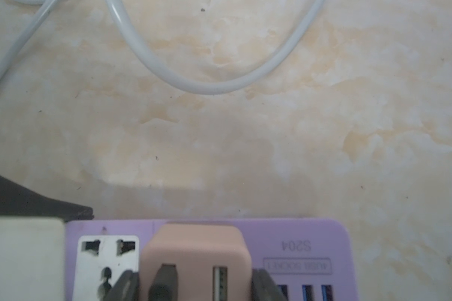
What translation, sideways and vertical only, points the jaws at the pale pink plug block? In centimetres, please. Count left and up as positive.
(+0.0, +1.5)

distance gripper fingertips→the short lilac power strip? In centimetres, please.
5.8

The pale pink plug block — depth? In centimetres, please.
8.4

